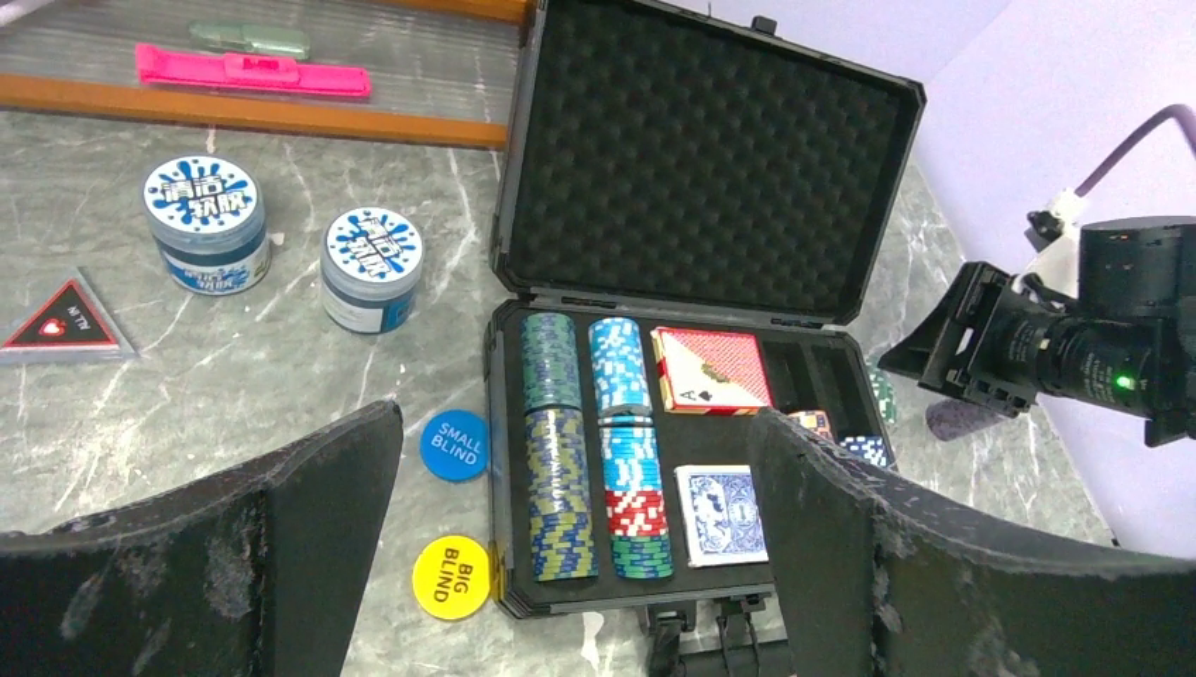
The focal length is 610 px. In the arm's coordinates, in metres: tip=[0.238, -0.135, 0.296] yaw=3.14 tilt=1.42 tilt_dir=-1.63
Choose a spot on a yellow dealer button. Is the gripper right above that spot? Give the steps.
Yellow dealer button: pixel (450, 577)
Where the gripper would land: (412, 578)
Error right in the image: about 0.023 m
Error up in the image: about 0.002 m
Image right, in the arm's axes = (cos(yaw), sin(yaw)) = (cos(3.14), sin(3.14)) = (-1.000, 0.002)
Image up, in the arm's axes = (-sin(yaw), cos(yaw)) = (-0.002, -1.000)
Move = error right * image right + error up * image up = 0.023 * (-1.000, 0.002) + 0.002 * (-0.002, -1.000) = (-0.023, -0.002) m
Goal = tip + move = (0.238, -0.135) + (-0.023, -0.002) = (0.215, -0.137) m
Length of the move = sqrt((-0.023)^2 + (-0.002)^2) = 0.023 m
Lined up (within 0.02 m)? 0.023 >= 0.02, so no
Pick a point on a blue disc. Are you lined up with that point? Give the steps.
Blue disc: pixel (454, 443)
Where the gripper would land: (412, 578)
Error right in the image: about 0.015 m
Error up in the image: about 0.090 m
Image right, in the arm's axes = (cos(yaw), sin(yaw)) = (cos(3.14), sin(3.14)) = (-1.000, 0.002)
Image up, in the arm's axes = (-sin(yaw), cos(yaw)) = (-0.002, -1.000)
Move = error right * image right + error up * image up = 0.015 * (-1.000, 0.002) + 0.090 * (-0.002, -1.000) = (-0.015, -0.090) m
Goal = tip + move = (0.238, -0.135) + (-0.015, -0.090) = (0.223, -0.225) m
Length of the move = sqrt((-0.015)^2 + (-0.090)^2) = 0.091 m
Lined up (within 0.02 m)? 0.091 >= 0.02, so no
